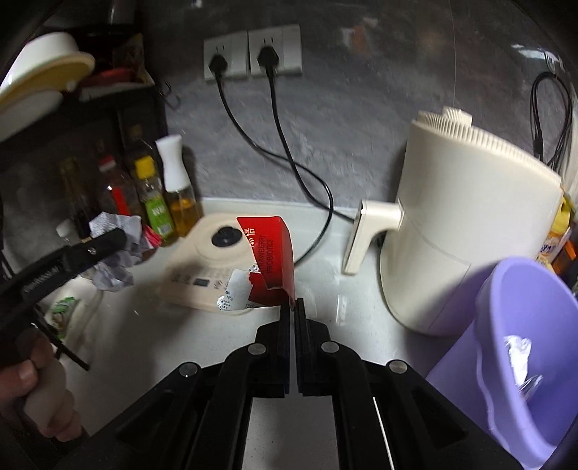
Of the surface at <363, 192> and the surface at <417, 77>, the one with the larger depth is the surface at <363, 192>.
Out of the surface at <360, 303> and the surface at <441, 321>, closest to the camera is the surface at <441, 321>.
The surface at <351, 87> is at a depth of 27.4 centimetres.
